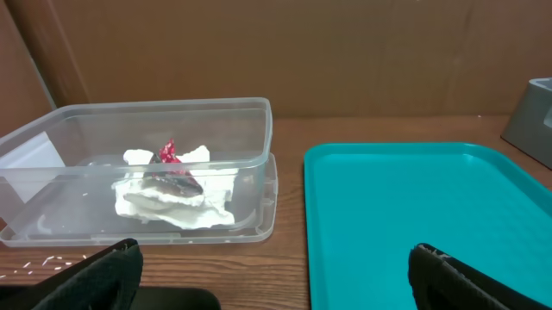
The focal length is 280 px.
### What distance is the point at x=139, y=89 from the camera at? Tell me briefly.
It's roughly 595 millimetres from the lens.

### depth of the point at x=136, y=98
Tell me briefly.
I'd say 605 millimetres.

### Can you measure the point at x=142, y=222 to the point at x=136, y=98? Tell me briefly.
approx 382 millimetres

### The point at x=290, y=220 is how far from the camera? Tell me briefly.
Maybe 341 millimetres.

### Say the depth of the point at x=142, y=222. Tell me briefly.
Roughly 318 millimetres.

